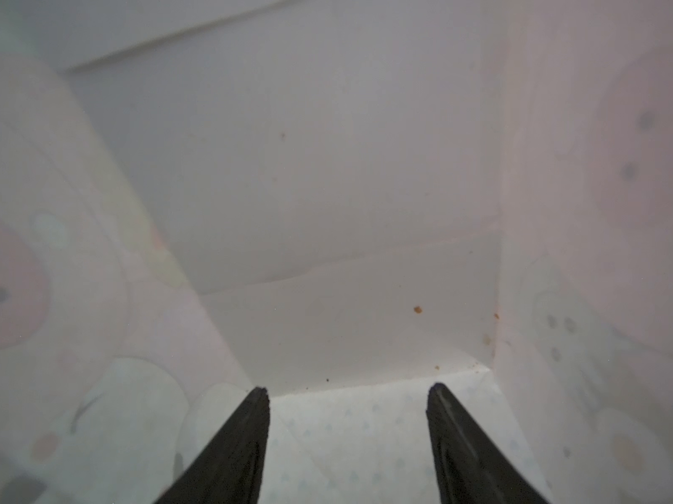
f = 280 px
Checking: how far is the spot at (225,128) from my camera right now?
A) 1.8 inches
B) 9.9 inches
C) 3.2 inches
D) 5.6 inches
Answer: C)
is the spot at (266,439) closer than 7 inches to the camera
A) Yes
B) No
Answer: A)
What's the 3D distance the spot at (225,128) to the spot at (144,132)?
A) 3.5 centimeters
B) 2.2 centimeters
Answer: B)
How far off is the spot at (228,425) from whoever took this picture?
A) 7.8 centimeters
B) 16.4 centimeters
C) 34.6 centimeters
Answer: A)
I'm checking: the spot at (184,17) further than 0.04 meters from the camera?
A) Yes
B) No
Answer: A)
